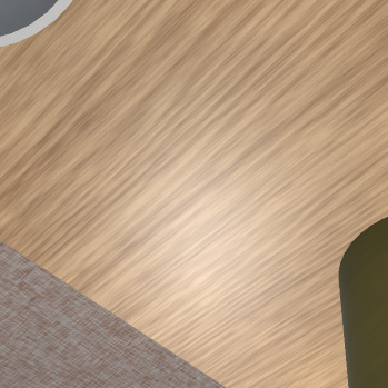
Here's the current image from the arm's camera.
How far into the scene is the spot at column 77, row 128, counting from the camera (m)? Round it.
It's 0.23 meters away.
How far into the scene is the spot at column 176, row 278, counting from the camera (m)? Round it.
It's 0.27 meters away.
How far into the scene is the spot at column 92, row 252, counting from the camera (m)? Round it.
It's 0.26 meters away.
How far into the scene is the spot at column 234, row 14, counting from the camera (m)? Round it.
It's 0.20 meters away.
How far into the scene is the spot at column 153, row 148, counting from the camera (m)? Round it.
It's 0.23 meters away.
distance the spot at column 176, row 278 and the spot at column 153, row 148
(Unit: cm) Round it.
About 6 centimeters.
